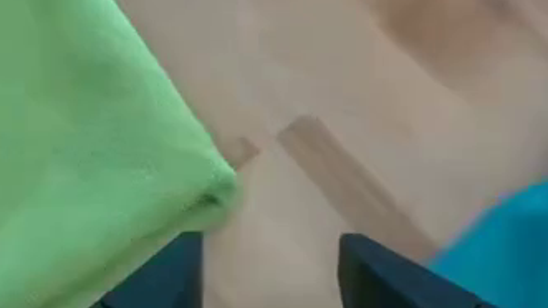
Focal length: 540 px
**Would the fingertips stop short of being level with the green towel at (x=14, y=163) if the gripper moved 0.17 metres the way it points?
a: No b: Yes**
a

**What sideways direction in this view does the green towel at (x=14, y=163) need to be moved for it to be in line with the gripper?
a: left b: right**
b

